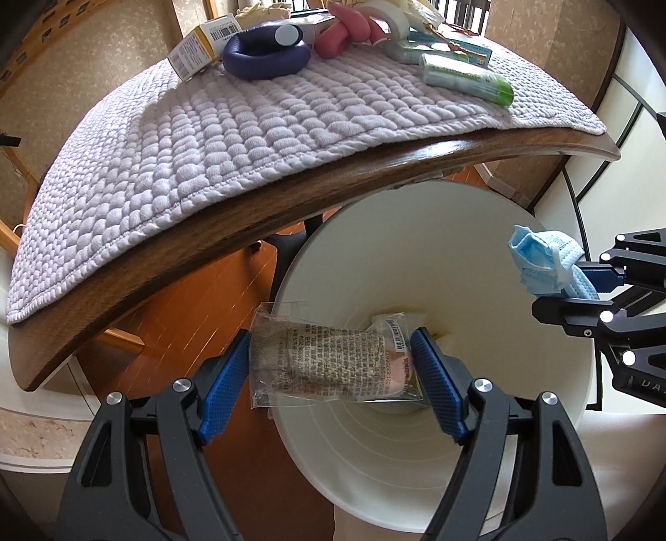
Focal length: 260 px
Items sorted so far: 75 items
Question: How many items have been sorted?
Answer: 75 items

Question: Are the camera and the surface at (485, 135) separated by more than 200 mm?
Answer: No

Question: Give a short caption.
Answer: Robot grippers hold items over a white bin beside a cluttered table.

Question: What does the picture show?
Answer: A gripper with blue pads holds a clear printed packet over a large white bin, while another gripper holds a light blue face mask beside a table with a quilted cover.

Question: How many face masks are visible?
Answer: There is one face mask.

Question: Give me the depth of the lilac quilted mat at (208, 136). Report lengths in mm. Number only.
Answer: 105

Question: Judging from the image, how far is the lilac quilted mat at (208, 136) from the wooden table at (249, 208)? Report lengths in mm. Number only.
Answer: 56

